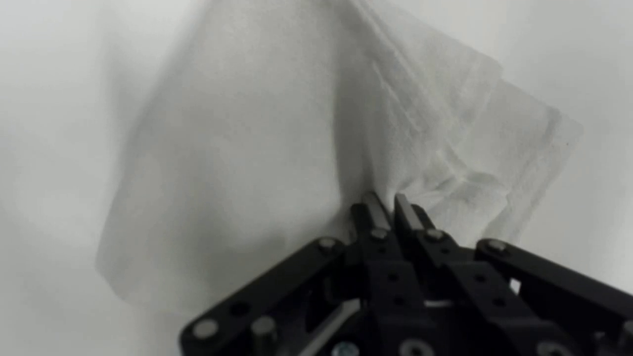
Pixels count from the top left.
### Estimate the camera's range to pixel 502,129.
The camera's distance to pixel 502,129 comes out to 18.4 cm.

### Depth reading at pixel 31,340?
The distance between the lens and pixel 31,340 is 17.7 cm.

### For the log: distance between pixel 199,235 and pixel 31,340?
A string stretched from pixel 199,235 to pixel 31,340 would measure 9.8 cm.

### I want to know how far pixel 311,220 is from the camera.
Relative to the camera, pixel 311,220 sits at a depth of 17.8 cm.

